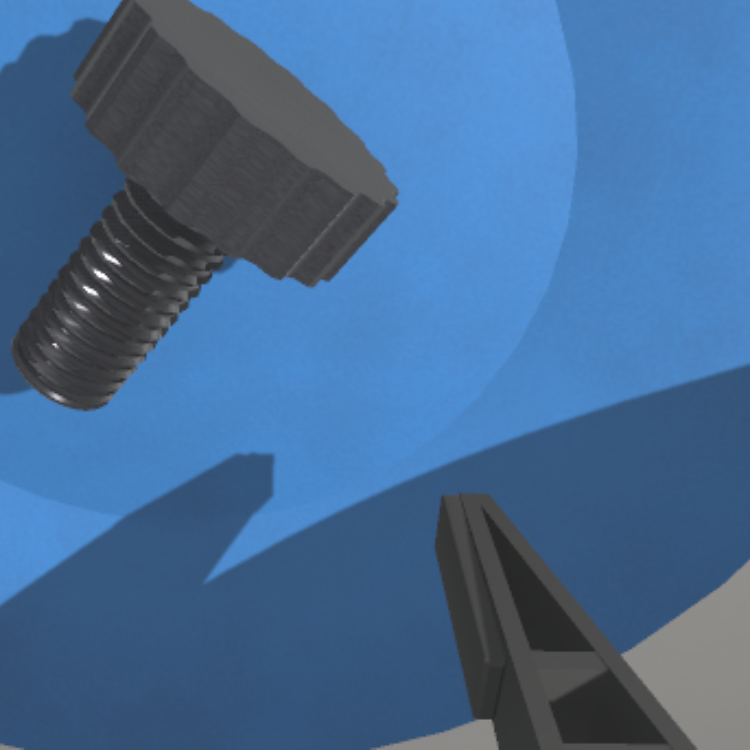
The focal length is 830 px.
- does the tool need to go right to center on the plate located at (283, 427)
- Yes.
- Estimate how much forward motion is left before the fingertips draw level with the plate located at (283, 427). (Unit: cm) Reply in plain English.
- Moving straight along its axis, the tool tip reaches the level of the plate located at (283, 427) after 3.4 centimeters.
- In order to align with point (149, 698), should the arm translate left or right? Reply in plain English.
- Point (149, 698) lies to the gripper's left.
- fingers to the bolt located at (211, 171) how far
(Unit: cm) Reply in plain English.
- The separation between the fingertips and the bolt located at (211, 171) measures 4.7 centimeters.
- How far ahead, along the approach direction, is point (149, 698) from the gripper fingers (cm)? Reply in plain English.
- The fingertips would come level with point (149, 698) after a forward move of 2.2 centimeters.
